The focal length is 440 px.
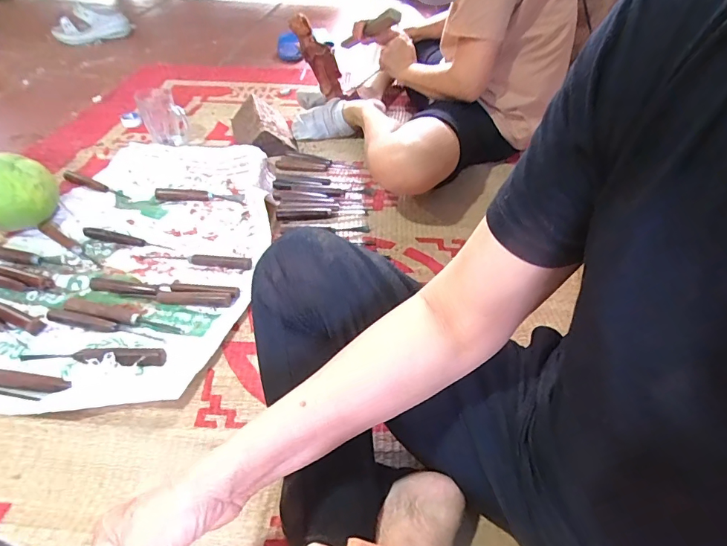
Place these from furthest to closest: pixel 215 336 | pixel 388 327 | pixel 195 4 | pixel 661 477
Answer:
pixel 195 4 → pixel 215 336 → pixel 388 327 → pixel 661 477

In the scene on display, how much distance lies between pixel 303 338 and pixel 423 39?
1057mm

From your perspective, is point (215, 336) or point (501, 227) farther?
point (215, 336)

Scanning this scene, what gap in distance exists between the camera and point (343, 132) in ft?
3.55

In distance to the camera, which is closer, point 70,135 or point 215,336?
point 215,336

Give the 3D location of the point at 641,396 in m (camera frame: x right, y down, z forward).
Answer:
(0.145, 0.065, 0.224)

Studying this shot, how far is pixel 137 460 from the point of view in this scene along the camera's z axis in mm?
504

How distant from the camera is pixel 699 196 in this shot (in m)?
0.19

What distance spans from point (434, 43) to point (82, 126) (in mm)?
875

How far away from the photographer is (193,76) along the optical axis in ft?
4.33

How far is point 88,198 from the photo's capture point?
85.4cm

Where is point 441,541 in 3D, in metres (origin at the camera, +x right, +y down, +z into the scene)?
(0.072, 0.248, 0.400)

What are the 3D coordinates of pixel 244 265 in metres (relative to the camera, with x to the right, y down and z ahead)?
(-0.198, -0.013, 0.741)

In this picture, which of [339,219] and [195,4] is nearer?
[339,219]

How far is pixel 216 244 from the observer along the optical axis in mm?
782

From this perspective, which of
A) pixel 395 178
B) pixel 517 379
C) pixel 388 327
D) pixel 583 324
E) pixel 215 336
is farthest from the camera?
pixel 395 178

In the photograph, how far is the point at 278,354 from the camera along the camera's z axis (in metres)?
0.42

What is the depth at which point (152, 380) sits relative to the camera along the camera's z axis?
1.913ft

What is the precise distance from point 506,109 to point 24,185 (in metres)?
0.88

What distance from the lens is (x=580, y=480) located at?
0.28m

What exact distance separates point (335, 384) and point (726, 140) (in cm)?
27.9

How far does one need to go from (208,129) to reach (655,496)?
1.15 metres

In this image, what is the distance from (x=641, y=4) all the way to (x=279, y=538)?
52.2 centimetres
